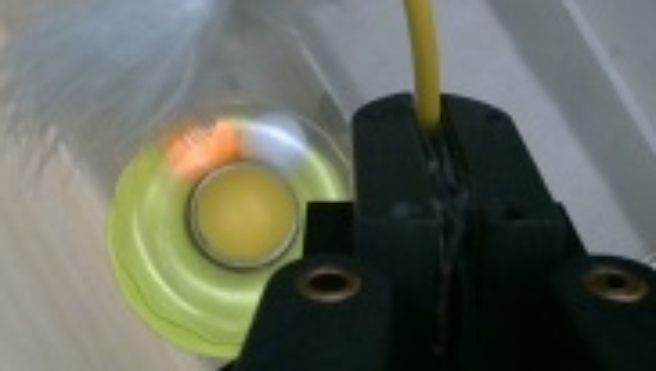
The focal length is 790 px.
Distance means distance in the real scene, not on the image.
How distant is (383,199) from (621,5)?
502mm

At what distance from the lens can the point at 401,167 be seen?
0.093 m

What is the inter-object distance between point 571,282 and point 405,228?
17 millimetres

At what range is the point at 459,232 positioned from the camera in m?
0.087

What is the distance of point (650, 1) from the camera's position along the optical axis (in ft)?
1.662

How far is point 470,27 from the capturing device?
54.4cm

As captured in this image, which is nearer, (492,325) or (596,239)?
(492,325)

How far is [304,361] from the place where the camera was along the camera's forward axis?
0.212ft

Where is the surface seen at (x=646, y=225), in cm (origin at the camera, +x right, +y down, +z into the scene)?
(22.9, 2.8, 56.0)

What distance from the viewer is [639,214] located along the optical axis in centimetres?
55.9

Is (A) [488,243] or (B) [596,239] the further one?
(B) [596,239]

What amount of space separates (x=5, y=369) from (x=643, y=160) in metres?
0.441

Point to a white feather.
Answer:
(106,34)

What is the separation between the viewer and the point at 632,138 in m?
0.565

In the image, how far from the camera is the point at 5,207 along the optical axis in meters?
0.463

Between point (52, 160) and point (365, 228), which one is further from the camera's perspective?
point (52, 160)

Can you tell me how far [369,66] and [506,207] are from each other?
0.449m

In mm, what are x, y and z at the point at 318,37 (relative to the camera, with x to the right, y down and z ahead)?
(-6, -99, 516)
